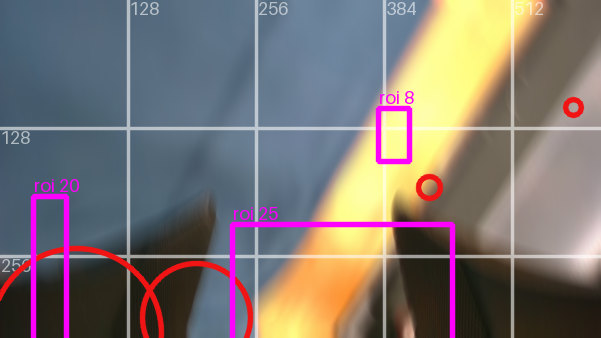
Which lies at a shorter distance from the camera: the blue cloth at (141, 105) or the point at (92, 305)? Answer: point at (92, 305)
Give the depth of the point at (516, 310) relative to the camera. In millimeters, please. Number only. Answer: 62
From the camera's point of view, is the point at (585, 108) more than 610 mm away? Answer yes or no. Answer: No
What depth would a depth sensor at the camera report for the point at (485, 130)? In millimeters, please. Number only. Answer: 350
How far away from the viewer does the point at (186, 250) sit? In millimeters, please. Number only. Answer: 112
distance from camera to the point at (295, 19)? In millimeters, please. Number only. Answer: 220
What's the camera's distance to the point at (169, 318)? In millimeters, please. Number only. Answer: 99
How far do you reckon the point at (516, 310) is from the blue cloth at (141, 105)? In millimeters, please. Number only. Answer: 218
